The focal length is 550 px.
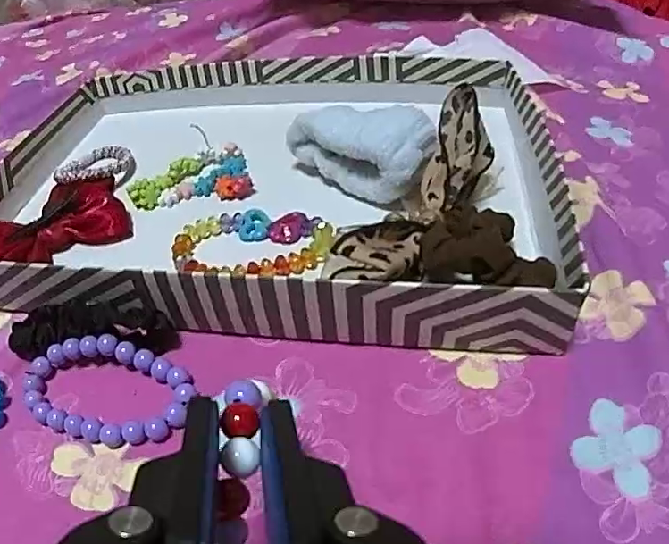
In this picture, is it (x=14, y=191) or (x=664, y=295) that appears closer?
(x=664, y=295)

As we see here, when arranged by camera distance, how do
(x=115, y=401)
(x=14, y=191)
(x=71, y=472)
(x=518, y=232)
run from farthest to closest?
(x=14, y=191)
(x=518, y=232)
(x=115, y=401)
(x=71, y=472)

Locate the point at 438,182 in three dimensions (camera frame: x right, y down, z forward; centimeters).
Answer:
(5.1, -4.2, 25.8)

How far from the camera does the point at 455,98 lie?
260mm

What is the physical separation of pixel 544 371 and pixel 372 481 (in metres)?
0.083

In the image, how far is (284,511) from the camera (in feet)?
0.276

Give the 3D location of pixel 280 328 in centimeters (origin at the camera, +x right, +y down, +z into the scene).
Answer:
(-2.2, 2.3, 22.2)

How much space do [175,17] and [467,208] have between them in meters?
0.564

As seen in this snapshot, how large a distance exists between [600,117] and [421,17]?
267mm

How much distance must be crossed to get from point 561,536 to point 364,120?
21.7 centimetres

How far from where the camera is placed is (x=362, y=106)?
14.89 inches

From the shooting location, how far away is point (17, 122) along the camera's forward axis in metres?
0.443

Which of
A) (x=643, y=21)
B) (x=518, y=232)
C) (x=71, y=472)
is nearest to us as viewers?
(x=71, y=472)

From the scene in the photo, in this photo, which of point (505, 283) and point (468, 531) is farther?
point (505, 283)

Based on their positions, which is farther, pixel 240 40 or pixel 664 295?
pixel 240 40

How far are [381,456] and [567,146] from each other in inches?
8.98

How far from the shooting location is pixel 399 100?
1.235ft

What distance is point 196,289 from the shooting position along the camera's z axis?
211mm

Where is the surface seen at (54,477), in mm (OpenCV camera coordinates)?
(-105, 81, 180)

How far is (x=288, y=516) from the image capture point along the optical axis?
82mm

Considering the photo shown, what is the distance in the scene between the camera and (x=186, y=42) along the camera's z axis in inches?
21.51

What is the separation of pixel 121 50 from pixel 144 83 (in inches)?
8.92

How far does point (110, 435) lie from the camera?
189 millimetres
